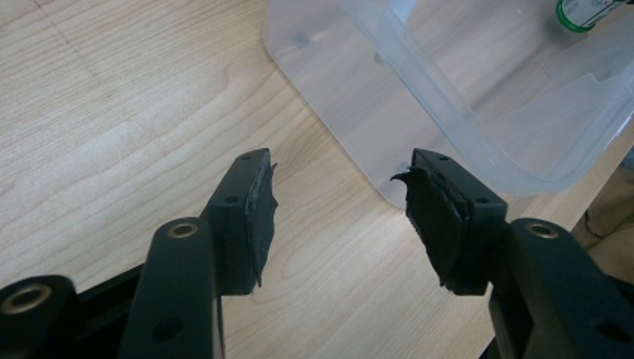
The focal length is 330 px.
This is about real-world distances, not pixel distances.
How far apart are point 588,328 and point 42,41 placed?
0.268m

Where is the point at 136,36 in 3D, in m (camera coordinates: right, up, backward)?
(-0.115, 0.091, -0.205)

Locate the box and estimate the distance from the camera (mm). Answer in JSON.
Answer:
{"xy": [449, 96], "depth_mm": 128}

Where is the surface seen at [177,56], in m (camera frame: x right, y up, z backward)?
(-0.091, 0.080, -0.209)

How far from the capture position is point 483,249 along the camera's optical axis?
0.080 m

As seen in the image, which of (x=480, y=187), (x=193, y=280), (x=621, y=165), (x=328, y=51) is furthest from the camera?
(x=621, y=165)

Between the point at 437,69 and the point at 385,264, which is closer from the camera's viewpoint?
the point at 437,69

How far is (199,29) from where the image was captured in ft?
0.714

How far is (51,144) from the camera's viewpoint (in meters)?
0.179

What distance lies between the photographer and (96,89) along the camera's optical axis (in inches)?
7.54

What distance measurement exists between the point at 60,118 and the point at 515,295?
0.748 feet

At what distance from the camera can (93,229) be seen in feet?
0.574

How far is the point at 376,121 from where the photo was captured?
19.1 centimetres

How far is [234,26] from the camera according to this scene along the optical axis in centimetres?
22.5

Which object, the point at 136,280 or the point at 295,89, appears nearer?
the point at 136,280

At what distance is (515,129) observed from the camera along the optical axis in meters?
0.227

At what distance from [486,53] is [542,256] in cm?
27.3

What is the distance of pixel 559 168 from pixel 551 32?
0.250m
